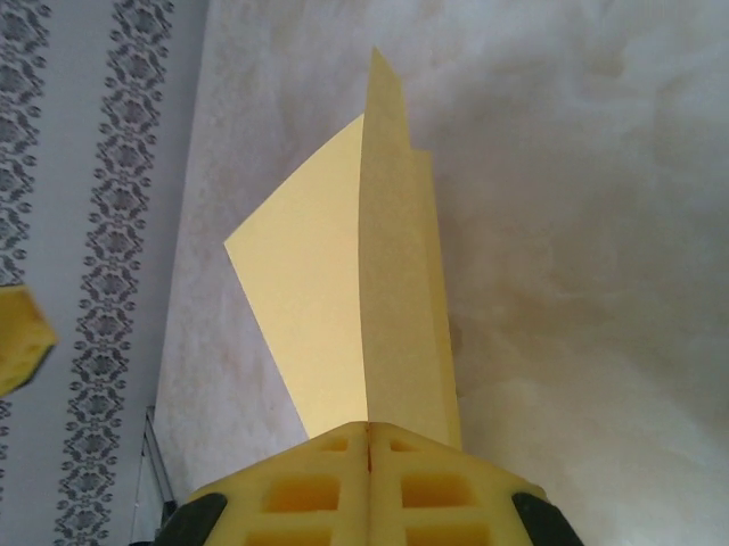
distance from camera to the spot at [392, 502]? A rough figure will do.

0.06 m

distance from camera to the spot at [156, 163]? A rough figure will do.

0.62 m

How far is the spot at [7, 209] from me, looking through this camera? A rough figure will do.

0.54 m

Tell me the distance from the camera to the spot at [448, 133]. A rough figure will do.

0.18 m

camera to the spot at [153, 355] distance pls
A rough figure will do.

0.67 m

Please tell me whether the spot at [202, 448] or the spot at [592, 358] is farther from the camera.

The spot at [202, 448]

